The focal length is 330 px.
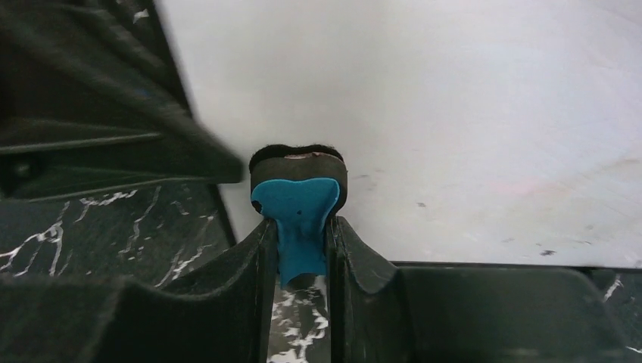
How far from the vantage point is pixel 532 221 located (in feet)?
0.548

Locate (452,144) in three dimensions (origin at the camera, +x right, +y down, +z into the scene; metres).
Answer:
(0.051, -0.016, 0.128)

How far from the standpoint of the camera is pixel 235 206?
0.149m

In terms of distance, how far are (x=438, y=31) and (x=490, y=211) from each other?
0.323 ft

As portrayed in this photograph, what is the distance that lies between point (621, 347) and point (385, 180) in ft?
0.369

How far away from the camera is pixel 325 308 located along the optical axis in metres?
0.218

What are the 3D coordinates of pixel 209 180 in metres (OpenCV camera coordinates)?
(-0.044, -0.002, 0.130)

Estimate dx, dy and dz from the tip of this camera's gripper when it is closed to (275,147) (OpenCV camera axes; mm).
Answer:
(-10, -32, -23)

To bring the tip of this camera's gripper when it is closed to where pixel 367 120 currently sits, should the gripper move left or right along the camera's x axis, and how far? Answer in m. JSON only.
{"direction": "right", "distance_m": 0.025}

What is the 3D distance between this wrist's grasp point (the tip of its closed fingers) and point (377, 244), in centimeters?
4.8

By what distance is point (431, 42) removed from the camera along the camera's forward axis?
0.100 meters

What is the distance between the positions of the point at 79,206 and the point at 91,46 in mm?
173

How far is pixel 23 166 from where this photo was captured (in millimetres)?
107

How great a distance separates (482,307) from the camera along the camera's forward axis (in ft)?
0.105

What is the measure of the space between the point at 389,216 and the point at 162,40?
0.117 m

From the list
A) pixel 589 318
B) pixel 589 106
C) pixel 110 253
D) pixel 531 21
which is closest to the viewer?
pixel 589 318

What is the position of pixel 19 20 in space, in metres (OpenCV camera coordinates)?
(-0.070, -0.038, 0.076)

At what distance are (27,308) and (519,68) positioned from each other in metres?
0.129

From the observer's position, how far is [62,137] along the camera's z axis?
0.336ft

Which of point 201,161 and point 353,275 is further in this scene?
point 201,161

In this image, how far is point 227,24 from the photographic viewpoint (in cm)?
9.4

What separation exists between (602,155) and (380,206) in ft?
0.309

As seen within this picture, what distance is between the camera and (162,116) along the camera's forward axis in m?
0.105

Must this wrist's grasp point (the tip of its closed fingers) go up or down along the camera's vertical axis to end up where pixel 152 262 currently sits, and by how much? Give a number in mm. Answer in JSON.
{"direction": "down", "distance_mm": 34}

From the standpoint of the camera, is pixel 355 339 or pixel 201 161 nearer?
pixel 355 339

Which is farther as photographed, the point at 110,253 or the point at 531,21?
the point at 110,253

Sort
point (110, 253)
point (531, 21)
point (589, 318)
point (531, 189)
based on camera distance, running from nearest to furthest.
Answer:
point (589, 318) < point (531, 21) < point (531, 189) < point (110, 253)
